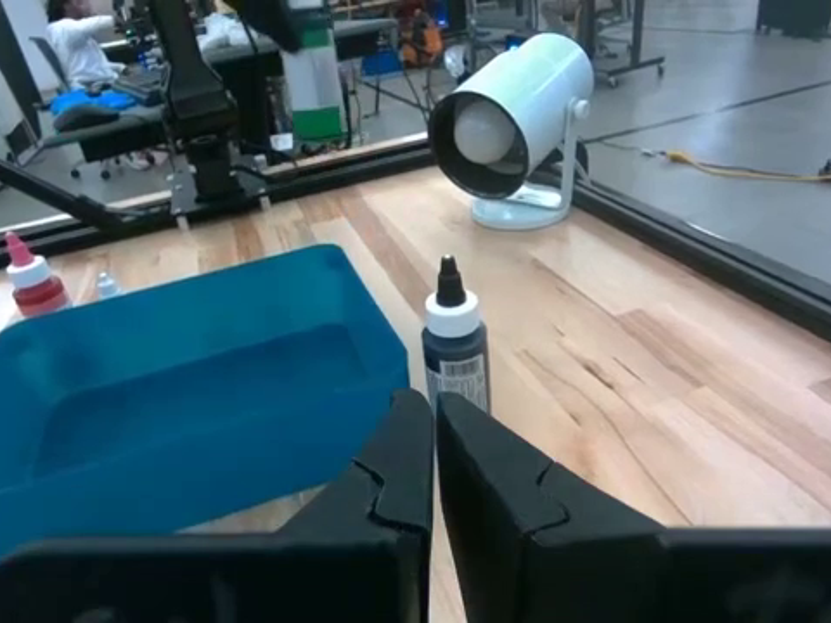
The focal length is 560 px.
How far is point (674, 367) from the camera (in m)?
0.365
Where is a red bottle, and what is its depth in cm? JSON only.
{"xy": [38, 288], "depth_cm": 42.3}
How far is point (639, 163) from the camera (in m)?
3.050
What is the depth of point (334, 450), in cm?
31.9
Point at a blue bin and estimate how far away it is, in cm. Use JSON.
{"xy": [170, 404], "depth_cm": 40.8}
